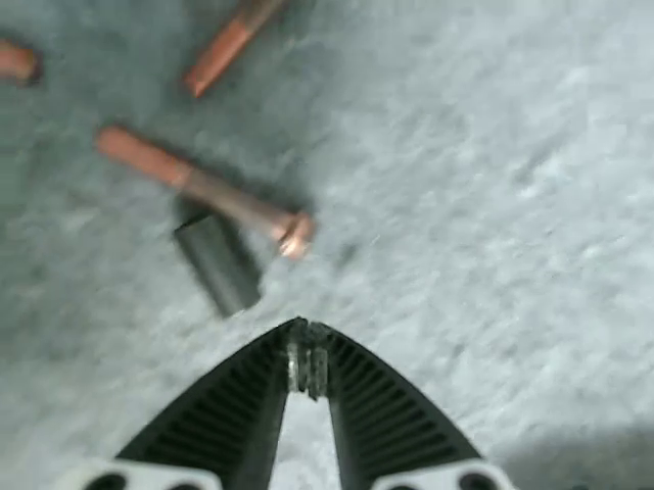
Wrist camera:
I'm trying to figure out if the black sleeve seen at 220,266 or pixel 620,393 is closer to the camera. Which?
Looks like the black sleeve seen at 220,266.
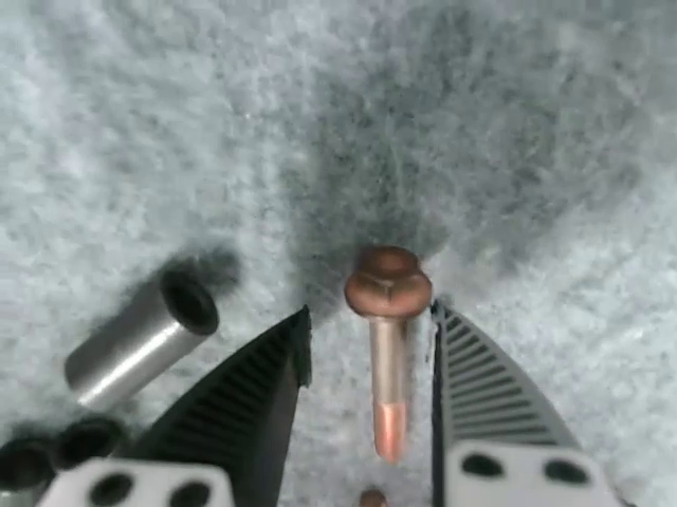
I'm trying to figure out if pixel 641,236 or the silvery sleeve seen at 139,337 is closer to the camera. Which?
Looks like the silvery sleeve seen at 139,337.
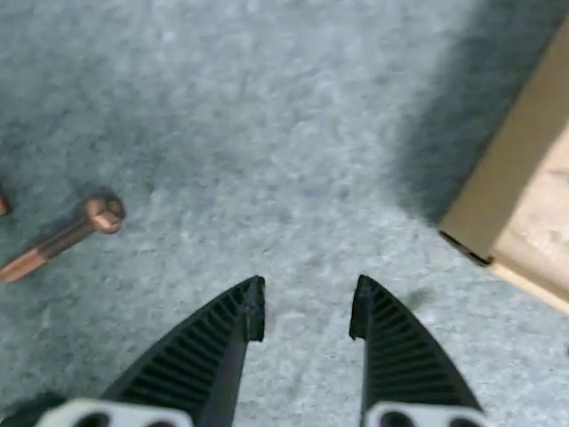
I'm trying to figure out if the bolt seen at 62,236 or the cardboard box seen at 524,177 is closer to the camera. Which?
Looks like the cardboard box.
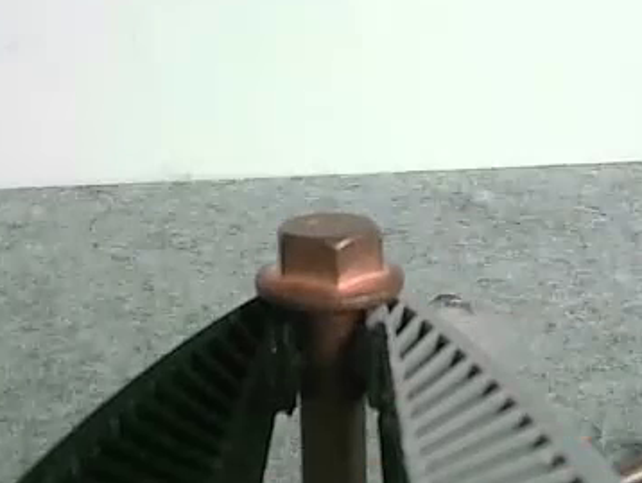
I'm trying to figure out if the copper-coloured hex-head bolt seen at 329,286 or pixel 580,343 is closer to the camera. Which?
Looks like the copper-coloured hex-head bolt seen at 329,286.
